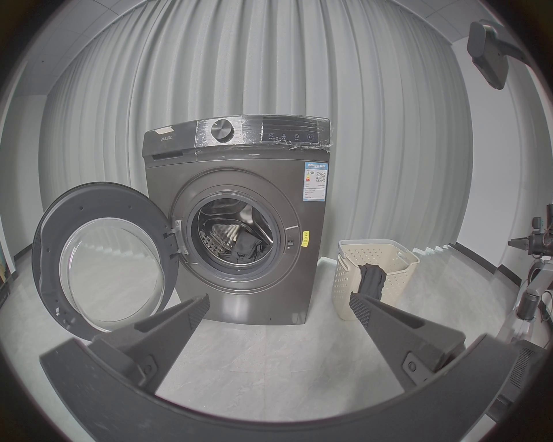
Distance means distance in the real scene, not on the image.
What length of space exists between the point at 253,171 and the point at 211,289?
0.481m

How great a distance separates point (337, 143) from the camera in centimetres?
91.4

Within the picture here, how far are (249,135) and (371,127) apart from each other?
0.948 meters

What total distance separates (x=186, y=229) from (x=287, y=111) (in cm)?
84.8

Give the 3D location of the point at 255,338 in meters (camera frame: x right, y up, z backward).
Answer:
(-0.092, -0.536, -0.566)

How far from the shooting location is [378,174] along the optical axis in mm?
910

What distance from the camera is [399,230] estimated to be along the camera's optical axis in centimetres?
107.5

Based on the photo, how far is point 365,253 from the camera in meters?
0.765

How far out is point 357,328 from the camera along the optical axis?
1.918ft

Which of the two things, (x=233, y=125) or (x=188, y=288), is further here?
(x=188, y=288)

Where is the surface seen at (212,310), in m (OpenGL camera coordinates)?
(-0.290, -0.413, -0.592)

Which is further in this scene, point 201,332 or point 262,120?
point 201,332

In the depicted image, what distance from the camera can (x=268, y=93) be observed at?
0.745 metres

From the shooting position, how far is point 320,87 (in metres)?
0.731

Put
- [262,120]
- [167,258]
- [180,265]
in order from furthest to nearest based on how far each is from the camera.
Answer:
[180,265] > [167,258] > [262,120]

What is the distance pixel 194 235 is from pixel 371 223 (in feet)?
3.826

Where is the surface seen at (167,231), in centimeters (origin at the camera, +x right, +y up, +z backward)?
(-34.6, -3.5, -41.1)

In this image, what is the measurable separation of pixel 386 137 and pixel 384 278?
0.958m

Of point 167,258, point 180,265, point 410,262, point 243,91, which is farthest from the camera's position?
point 243,91

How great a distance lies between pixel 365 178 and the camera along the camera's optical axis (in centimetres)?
95.8

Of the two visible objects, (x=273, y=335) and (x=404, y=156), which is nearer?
(x=273, y=335)

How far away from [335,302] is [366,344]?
270 mm

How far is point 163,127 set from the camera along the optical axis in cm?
35.2
